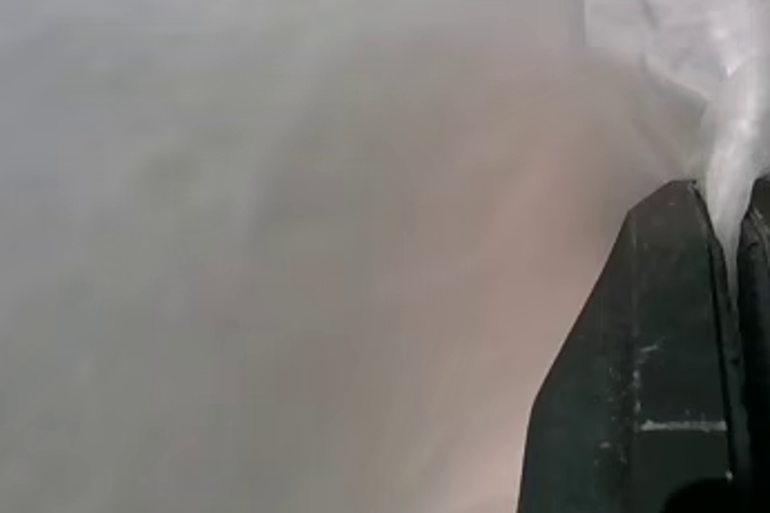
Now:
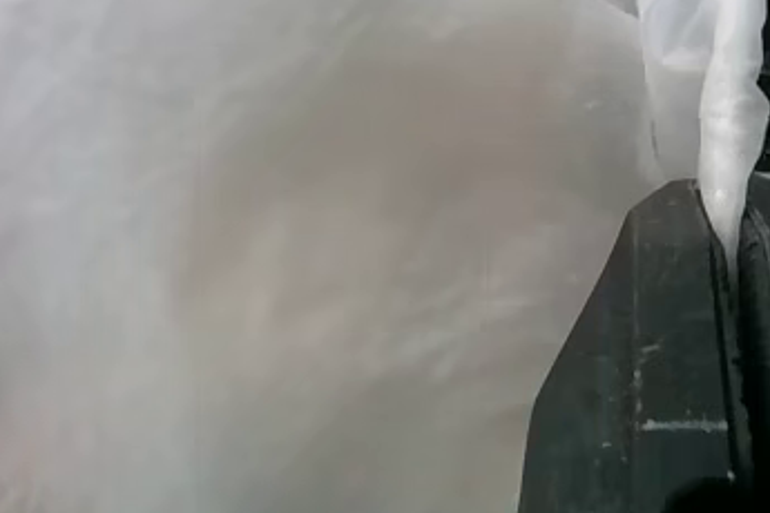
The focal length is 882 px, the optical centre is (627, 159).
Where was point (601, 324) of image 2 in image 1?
on the gripper
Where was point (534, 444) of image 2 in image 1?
on the gripper
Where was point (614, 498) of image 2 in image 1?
on the gripper
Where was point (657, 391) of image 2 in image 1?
on the gripper
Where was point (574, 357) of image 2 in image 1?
on the gripper
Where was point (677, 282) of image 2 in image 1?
on the gripper
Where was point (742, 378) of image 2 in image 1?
on the gripper
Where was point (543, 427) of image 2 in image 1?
on the gripper
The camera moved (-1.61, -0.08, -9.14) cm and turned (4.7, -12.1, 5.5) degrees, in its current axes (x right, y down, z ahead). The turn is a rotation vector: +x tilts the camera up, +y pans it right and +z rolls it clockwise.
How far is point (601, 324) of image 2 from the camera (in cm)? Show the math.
In image 1: it moves with the camera, so can't triangulate
Depth ≈ 6.9 cm
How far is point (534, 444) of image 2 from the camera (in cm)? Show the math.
In image 1: it moves with the camera, so can't triangulate
Depth ≈ 6.3 cm
